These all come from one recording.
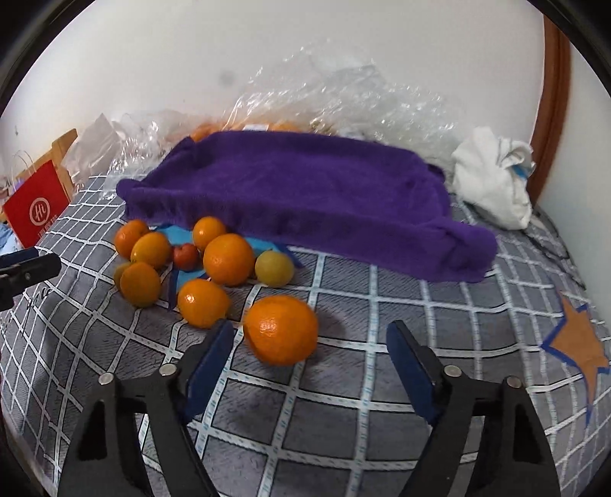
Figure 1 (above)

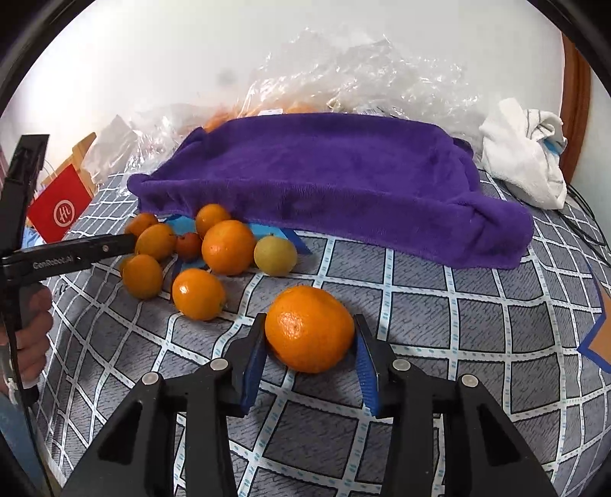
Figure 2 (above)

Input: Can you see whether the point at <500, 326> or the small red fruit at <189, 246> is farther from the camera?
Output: small red fruit at <189, 246>
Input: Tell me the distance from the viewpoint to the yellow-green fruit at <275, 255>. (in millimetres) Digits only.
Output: 143
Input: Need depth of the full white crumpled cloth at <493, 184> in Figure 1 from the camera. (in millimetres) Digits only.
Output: 216
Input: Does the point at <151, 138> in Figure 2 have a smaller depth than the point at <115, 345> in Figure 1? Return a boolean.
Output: false
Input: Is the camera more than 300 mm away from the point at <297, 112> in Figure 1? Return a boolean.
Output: true
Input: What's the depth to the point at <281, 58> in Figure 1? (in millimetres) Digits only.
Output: 346
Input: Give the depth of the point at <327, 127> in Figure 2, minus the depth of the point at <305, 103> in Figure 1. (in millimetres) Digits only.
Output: -79
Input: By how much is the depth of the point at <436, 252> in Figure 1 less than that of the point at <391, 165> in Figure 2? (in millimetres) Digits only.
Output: 66
